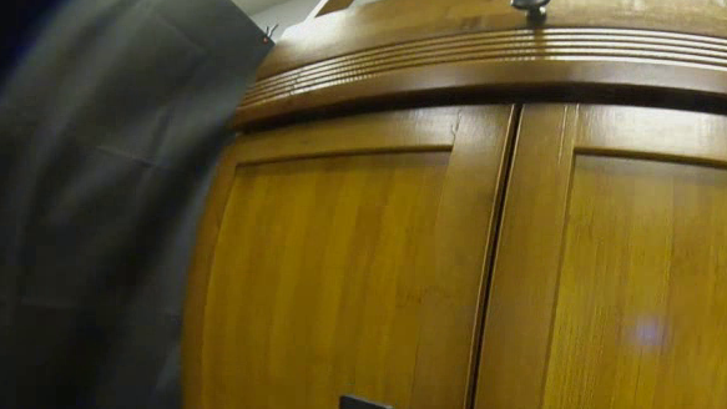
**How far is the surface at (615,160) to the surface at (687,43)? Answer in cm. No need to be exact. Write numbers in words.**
eleven centimetres

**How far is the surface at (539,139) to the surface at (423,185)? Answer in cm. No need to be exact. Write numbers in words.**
eight centimetres

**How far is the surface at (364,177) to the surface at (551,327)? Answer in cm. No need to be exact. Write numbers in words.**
sixteen centimetres

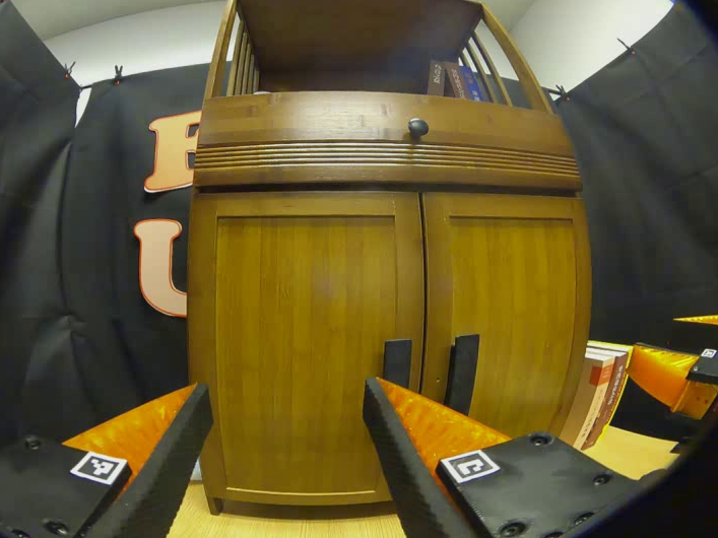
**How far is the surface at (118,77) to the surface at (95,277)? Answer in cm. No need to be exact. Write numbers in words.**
one hundred five centimetres

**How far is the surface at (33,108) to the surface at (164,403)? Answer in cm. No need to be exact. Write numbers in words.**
one hundred thirty-nine centimetres

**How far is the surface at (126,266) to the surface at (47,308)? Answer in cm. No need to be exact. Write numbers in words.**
thirty-four centimetres

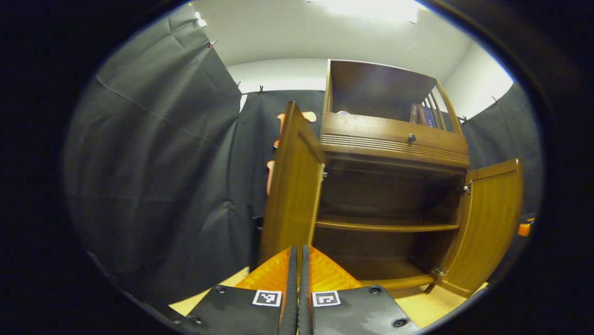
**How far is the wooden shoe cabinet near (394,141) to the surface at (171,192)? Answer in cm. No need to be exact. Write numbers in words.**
one hundred four centimetres

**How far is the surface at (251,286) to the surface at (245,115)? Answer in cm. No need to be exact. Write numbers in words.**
one hundred forty-two centimetres

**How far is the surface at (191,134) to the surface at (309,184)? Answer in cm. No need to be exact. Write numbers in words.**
eighty-four centimetres

